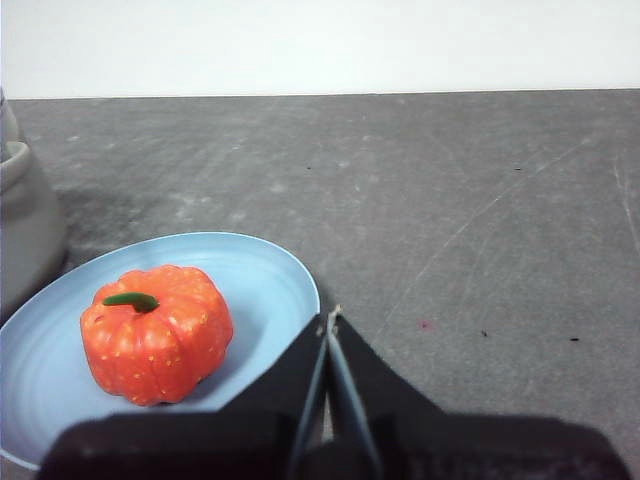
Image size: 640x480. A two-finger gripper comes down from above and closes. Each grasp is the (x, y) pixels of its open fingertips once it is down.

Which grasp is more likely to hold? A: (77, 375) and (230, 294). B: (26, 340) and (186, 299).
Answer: A

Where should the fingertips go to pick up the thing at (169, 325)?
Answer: [[73, 359], [233, 295]]

